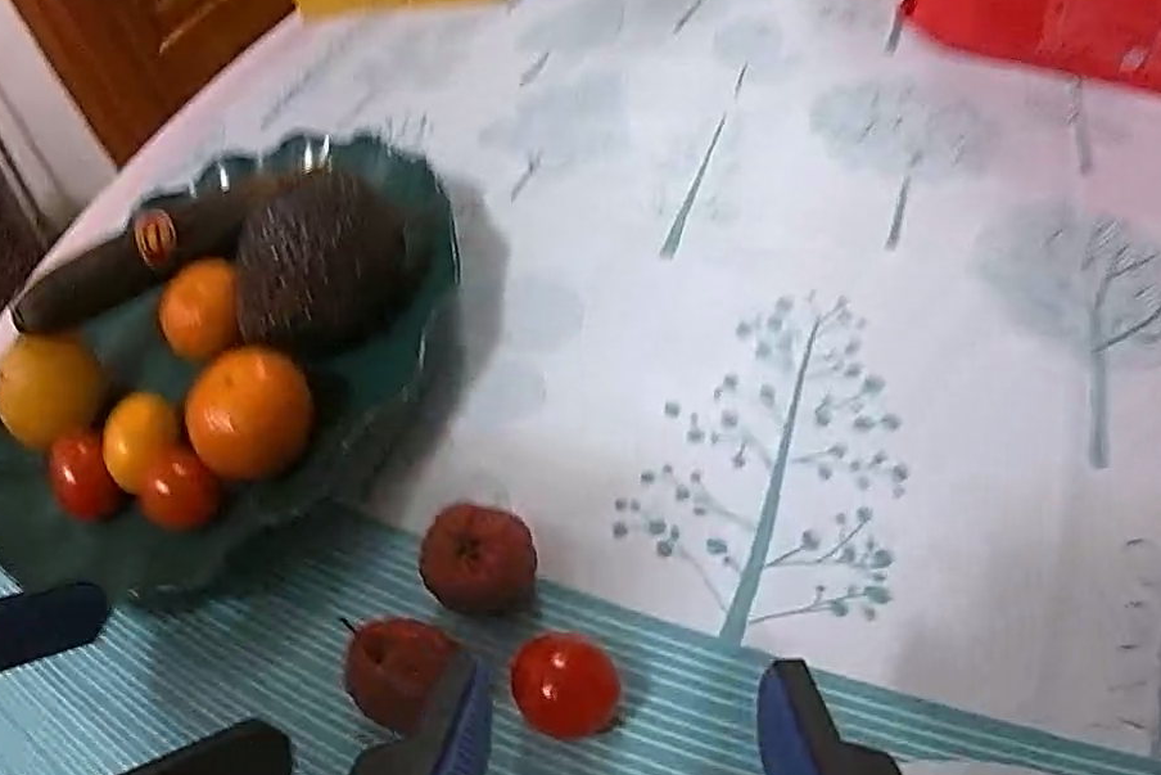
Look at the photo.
Input: To move the smooth red fruit seen at (181,498) farther from the frame's centre, would a right or left pan of the camera help?
Output: right
Input: If a reach ended at the smooth red fruit seen at (181,498) instead of the red tomato seen at (567,683), which way must the arm go to fix it, left or right?
Output: right
